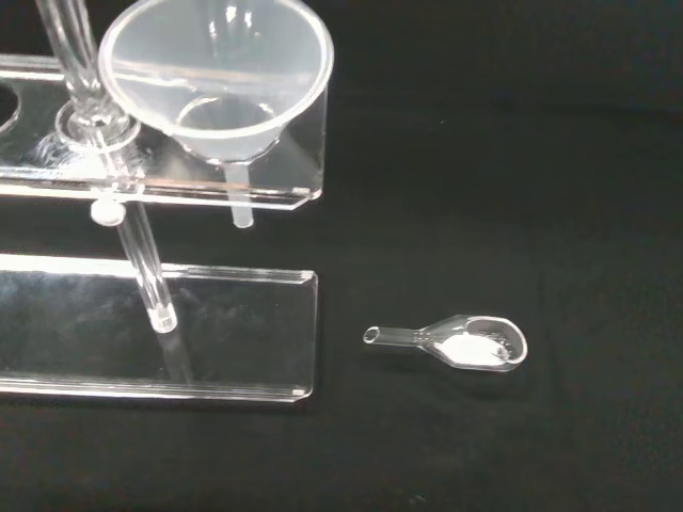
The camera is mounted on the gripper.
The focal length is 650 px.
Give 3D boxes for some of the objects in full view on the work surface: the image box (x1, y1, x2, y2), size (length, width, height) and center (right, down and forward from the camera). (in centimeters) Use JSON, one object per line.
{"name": "clear glass scoop", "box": [363, 316, 527, 372], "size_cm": [10.4, 3.0, 2.1], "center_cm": [6.8, 5.6, 42.8]}

